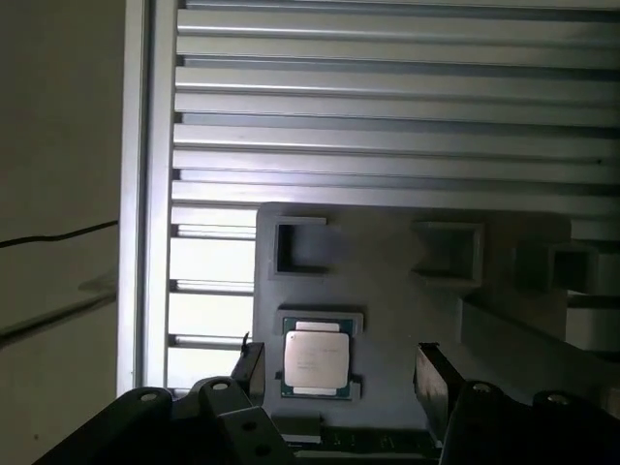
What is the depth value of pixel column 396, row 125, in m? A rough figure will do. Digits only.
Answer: 0.27
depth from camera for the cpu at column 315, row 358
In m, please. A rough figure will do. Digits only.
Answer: 0.25
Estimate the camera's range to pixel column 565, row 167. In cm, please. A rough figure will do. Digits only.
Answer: 26
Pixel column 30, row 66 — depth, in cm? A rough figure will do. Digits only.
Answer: 108
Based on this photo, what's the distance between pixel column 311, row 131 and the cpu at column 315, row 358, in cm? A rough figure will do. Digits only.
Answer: 15
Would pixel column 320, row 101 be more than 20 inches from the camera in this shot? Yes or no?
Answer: no
